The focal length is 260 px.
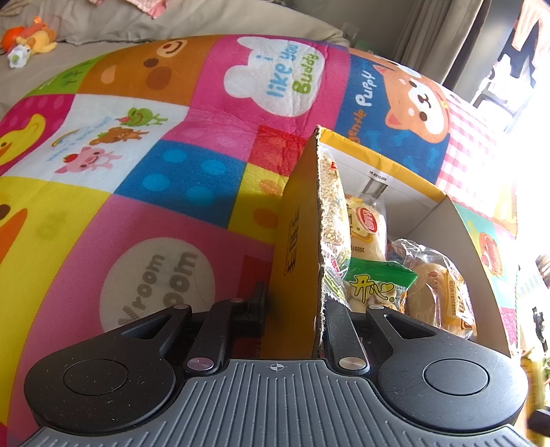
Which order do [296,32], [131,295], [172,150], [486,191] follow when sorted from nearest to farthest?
[131,295]
[172,150]
[486,191]
[296,32]

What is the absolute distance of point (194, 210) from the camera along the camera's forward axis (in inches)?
7.75

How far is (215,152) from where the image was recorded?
256mm

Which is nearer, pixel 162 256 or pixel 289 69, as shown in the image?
pixel 162 256

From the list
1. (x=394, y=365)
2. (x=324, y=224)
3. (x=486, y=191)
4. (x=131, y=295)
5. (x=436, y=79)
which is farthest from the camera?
(x=436, y=79)

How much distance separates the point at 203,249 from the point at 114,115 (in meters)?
0.268

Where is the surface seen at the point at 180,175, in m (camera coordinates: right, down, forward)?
(-0.086, -0.045, 0.218)

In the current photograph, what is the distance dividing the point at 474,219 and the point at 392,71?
30.8 centimetres

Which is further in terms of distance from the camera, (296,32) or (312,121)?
(296,32)

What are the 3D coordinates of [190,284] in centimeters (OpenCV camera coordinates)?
(-5.5, 3.7, 15.7)

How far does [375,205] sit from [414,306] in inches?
3.97

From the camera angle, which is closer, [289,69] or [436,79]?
[289,69]

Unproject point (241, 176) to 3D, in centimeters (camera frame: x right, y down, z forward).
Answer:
(-3.4, -4.9, 24.5)

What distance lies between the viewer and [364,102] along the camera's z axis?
0.328 m

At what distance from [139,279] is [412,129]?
403 mm

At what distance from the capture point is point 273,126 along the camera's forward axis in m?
0.331

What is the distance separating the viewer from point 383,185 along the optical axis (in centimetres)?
22.9

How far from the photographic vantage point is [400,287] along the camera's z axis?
0.132 metres

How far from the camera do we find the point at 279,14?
2.329ft

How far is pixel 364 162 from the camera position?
215 mm

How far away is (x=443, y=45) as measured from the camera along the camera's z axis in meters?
0.505

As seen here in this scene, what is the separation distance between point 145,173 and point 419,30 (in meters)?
0.911
